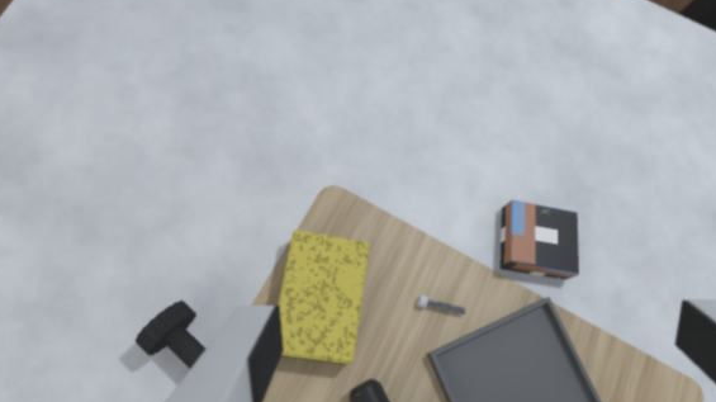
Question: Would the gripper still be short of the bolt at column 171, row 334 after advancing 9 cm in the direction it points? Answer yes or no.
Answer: Yes.

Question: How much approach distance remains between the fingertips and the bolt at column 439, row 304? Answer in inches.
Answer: 9.2 in.

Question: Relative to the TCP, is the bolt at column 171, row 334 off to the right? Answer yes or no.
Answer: No.

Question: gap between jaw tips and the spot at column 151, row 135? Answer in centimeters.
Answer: 34.3 cm.

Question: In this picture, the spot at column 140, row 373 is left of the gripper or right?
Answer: Left.

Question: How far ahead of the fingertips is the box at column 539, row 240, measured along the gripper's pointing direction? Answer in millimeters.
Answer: 268 mm.

